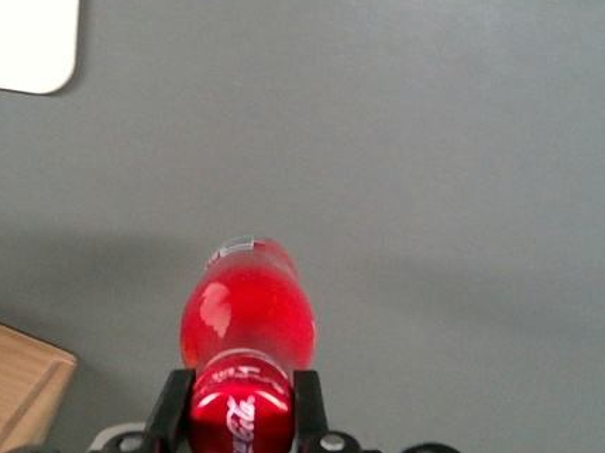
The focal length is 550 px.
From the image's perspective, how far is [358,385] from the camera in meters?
0.62

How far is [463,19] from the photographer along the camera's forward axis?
0.52 metres

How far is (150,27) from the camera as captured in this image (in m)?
0.49

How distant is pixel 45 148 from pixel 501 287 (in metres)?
0.49

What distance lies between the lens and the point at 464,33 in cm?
52.6

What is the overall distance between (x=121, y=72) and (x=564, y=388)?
595 millimetres

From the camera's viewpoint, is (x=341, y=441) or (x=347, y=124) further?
(x=347, y=124)

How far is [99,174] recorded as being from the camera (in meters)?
0.53

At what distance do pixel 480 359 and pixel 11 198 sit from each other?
0.53 m

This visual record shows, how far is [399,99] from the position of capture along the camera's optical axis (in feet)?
1.76

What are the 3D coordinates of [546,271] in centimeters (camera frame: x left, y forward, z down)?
(-26.3, 60.2, 4.8)

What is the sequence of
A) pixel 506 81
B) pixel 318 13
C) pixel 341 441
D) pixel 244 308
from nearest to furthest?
1. pixel 341 441
2. pixel 244 308
3. pixel 318 13
4. pixel 506 81

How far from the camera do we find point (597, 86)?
1.817 feet

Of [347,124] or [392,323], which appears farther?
[392,323]

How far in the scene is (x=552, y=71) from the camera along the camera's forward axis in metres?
0.55

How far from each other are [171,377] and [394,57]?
0.45 meters

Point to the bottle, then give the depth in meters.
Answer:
[244,321], 0.168 meters

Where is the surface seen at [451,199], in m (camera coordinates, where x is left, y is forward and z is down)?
(-0.153, 0.569, -0.028)
